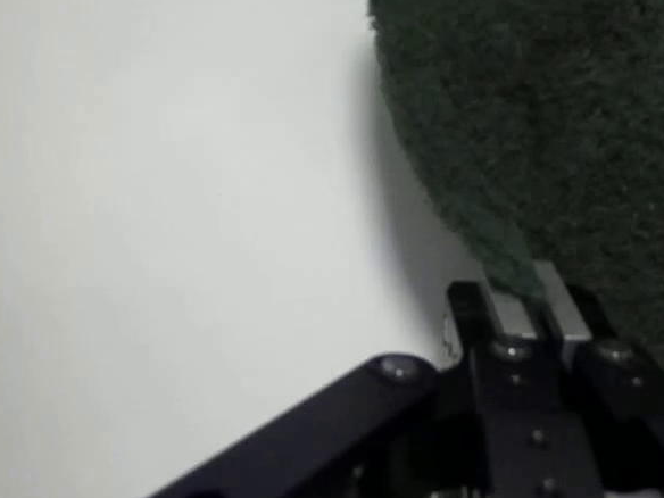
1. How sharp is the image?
Soft and slightly blurry
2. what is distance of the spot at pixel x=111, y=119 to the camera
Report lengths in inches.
7.2
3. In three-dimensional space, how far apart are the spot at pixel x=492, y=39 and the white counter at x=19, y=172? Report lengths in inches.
4.5
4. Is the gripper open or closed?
It is closed on the edge of the fabric.
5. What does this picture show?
A black robotic gripper with metal-lined fingertips holds the edge of a dark green, fuzzy cloth over a plain white surface.
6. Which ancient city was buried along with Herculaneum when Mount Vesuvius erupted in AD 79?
Pompeii was buried by the eruption.
